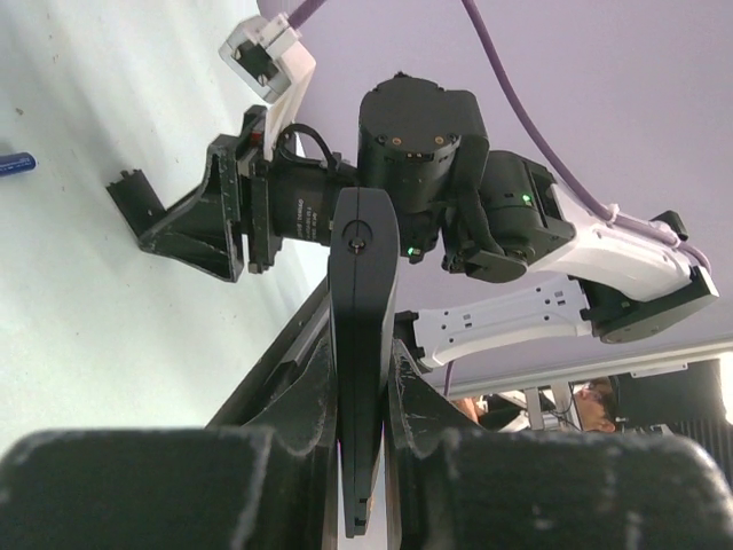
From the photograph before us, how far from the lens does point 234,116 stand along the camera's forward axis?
0.53m

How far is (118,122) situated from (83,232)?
0.10 metres

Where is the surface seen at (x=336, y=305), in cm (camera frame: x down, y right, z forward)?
(0.5, -0.7, 8.5)

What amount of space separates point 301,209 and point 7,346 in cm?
17.4

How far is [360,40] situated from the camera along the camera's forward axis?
2.464 feet

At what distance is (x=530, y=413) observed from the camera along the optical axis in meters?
1.04

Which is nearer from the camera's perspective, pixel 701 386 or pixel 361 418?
pixel 361 418

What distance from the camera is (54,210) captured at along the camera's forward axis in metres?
0.27

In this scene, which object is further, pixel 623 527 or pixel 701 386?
pixel 701 386

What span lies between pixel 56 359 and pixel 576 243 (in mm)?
342

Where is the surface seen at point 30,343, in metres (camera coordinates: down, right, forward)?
(0.034, -0.181, 0.236)

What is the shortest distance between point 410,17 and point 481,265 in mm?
605

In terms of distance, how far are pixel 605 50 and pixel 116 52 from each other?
67.8 centimetres

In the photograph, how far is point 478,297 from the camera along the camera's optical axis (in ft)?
2.84

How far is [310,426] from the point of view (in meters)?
0.08

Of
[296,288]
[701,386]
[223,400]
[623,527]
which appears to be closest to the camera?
[623,527]

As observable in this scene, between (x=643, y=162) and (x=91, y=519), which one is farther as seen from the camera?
(x=643, y=162)

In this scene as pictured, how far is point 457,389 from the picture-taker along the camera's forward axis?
3.120 ft

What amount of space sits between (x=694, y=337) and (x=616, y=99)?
470 mm

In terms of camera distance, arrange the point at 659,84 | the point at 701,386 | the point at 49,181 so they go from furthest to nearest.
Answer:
the point at 701,386 → the point at 659,84 → the point at 49,181

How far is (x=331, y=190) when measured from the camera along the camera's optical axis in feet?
0.95

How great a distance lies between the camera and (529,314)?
492 millimetres

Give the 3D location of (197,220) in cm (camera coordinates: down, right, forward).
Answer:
(-4.0, -11.8, 30.4)
